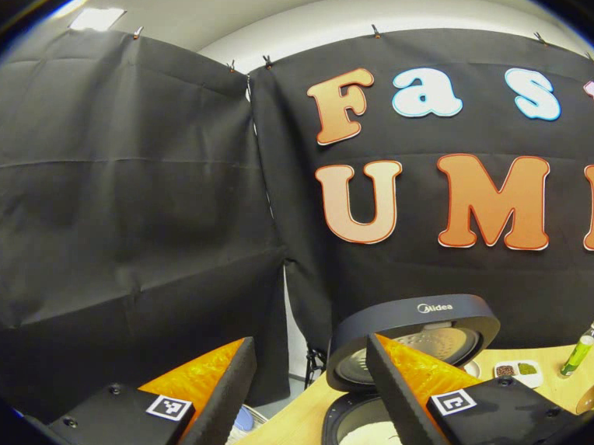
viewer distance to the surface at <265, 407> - 1.299 m
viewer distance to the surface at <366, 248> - 0.869 m
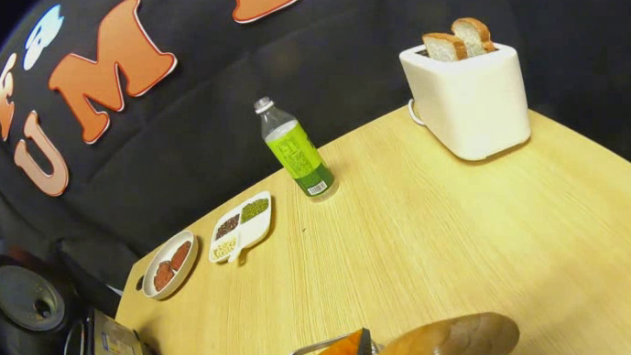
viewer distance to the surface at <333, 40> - 0.593 m
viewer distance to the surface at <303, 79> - 0.637 m
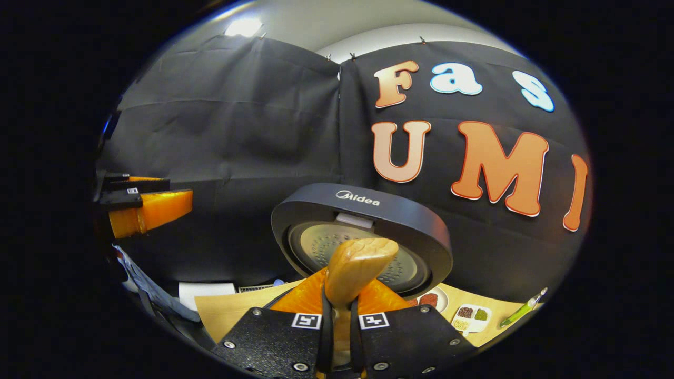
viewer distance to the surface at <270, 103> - 0.788 m
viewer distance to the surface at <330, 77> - 0.992 m
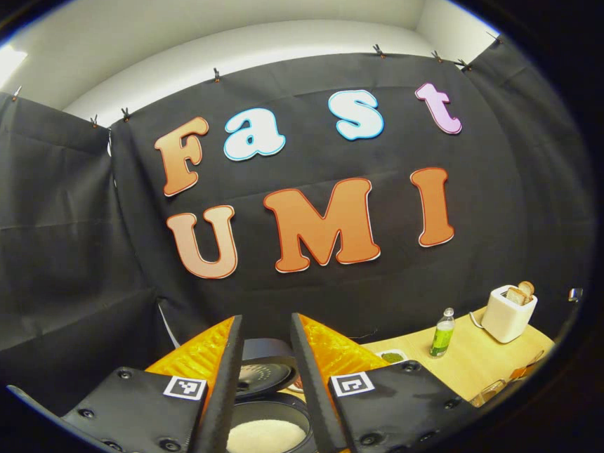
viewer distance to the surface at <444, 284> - 0.703 m
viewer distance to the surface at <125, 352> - 0.564 m
